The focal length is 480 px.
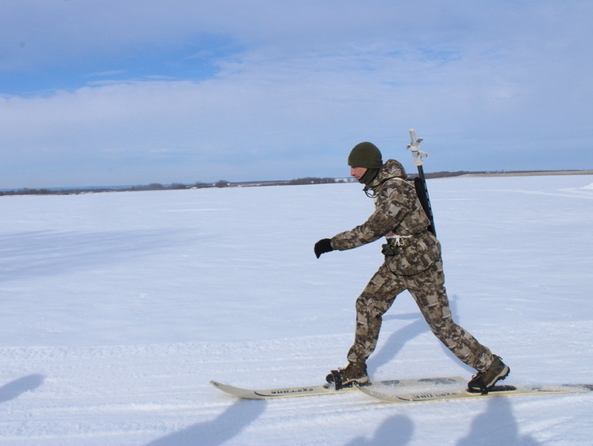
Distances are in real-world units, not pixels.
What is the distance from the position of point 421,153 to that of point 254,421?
1.95 meters

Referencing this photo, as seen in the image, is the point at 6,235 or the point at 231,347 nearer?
the point at 231,347

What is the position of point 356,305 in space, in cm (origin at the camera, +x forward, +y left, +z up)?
(301, -38, -51)

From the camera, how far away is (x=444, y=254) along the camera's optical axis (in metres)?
8.12

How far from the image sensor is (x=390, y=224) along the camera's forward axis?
8.56 ft

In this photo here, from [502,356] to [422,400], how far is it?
1038mm

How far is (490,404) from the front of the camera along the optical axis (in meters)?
2.79

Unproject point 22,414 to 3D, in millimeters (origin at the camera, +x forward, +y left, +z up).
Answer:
(2697, 1535, -1075)

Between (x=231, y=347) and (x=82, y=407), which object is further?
(x=231, y=347)

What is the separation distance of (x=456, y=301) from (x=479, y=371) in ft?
7.77

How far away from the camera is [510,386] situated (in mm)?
2902

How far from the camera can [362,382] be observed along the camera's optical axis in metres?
2.99

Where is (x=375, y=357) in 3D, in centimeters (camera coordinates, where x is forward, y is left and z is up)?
(364, -60, -102)

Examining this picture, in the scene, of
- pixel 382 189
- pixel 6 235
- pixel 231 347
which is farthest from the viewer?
pixel 6 235

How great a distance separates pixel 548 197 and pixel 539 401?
22.5 meters

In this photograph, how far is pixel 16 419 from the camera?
2.64m

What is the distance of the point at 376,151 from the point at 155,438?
6.35ft

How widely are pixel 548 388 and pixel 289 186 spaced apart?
62.6m

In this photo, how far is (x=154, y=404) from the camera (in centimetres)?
282

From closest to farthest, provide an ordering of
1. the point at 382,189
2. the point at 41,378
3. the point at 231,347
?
the point at 382,189 < the point at 41,378 < the point at 231,347

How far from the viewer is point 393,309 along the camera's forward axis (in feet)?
16.3

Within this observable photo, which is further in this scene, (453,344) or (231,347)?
(231,347)

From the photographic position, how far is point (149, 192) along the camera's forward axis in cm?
5566
